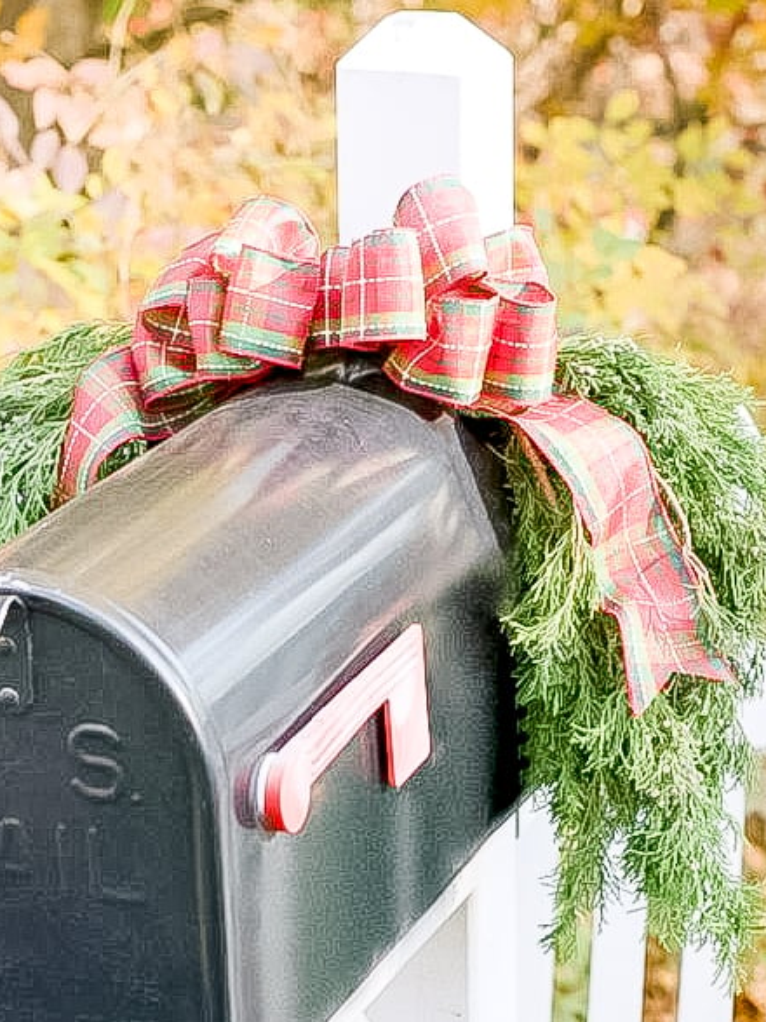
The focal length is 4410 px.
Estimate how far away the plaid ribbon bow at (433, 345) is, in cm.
199.2
